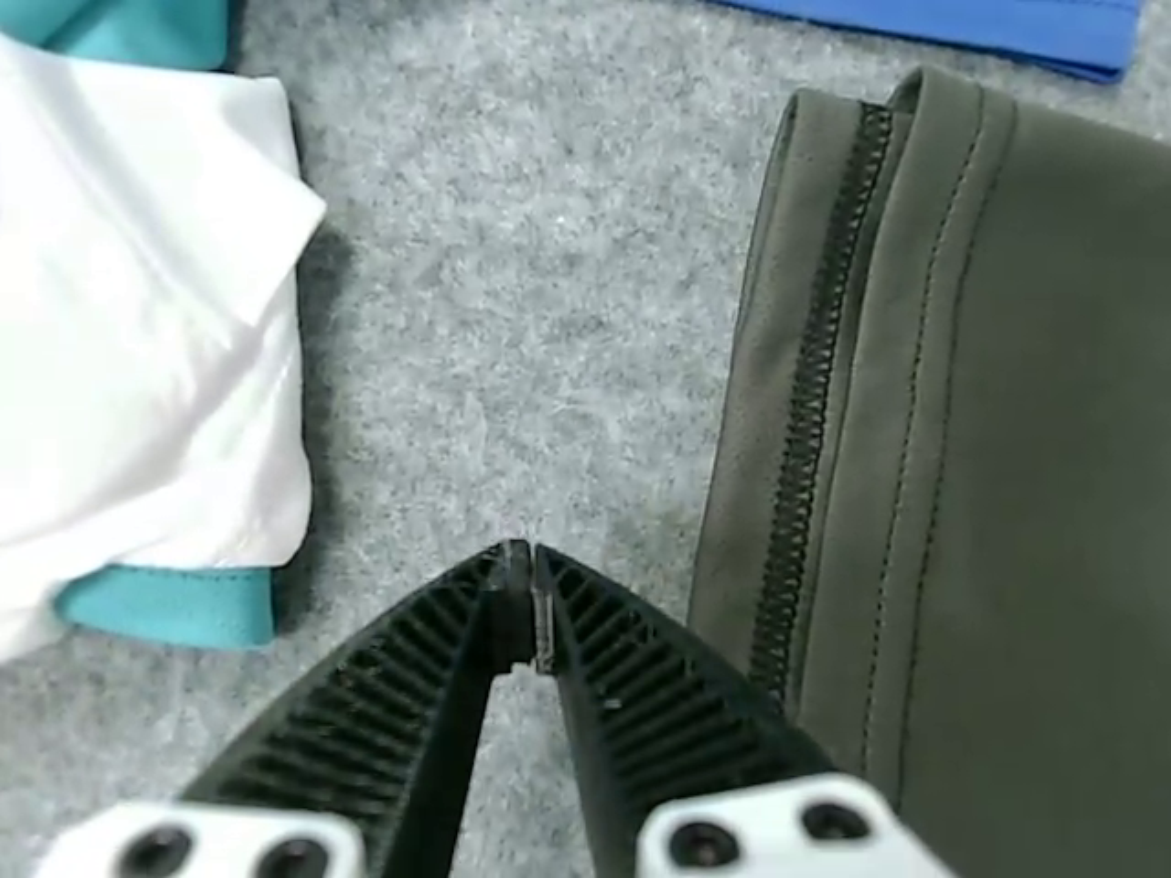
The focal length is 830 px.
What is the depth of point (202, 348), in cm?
13.5
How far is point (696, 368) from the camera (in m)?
0.157
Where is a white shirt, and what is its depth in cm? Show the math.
Pixel: (128, 310)
Edge pixels: (162, 70), (162, 639)
Size in pixels = 639 - 70 = 569 px
Real size ≈ 9.7 cm
Distance = focal length · real size / size in pixels = 830 · 9.7 / 569 = 14.1 cm
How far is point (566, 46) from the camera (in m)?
0.167
